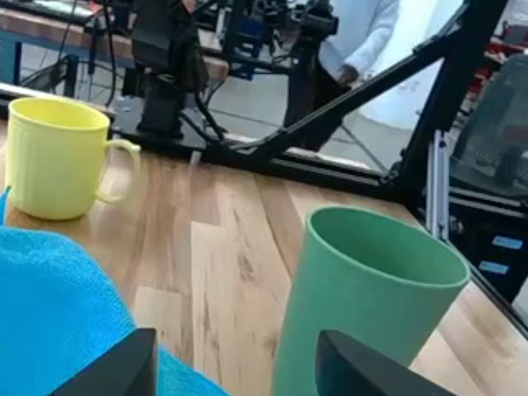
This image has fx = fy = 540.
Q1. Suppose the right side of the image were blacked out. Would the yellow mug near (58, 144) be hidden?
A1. No

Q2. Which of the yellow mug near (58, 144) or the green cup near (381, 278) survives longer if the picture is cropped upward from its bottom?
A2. The yellow mug

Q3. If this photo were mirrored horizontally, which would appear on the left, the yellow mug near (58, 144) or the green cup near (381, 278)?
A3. The green cup

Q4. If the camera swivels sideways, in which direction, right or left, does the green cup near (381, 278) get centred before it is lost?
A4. Right

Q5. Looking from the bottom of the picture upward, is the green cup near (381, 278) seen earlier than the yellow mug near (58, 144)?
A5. Yes

